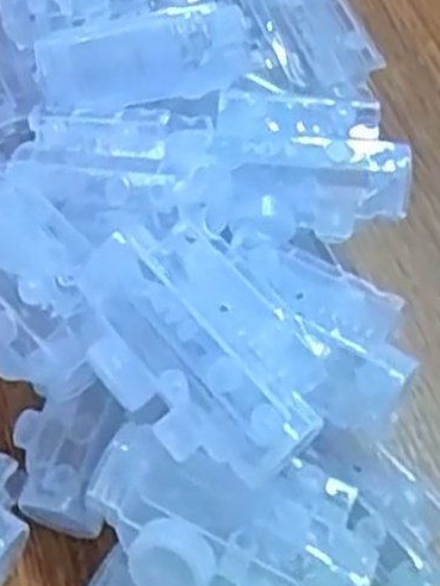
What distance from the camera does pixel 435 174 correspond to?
0.346 meters

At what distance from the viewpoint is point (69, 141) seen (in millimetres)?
270

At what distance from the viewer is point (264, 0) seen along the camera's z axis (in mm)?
347

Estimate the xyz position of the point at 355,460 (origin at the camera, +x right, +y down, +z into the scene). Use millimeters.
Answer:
(37, 45, 267)

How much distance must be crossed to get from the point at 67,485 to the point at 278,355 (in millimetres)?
73

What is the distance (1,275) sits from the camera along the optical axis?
0.250 m

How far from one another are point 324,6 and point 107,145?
0.411ft

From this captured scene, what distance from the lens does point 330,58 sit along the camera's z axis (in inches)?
13.06

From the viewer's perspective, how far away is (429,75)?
1.207 feet

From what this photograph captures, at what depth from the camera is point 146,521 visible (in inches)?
9.20

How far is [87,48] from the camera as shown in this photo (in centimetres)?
28.8

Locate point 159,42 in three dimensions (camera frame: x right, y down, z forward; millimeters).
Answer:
(-19, -79, 286)

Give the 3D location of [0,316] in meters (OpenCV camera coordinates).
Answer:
(-0.060, 0.006, 0.255)

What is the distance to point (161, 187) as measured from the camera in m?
0.250
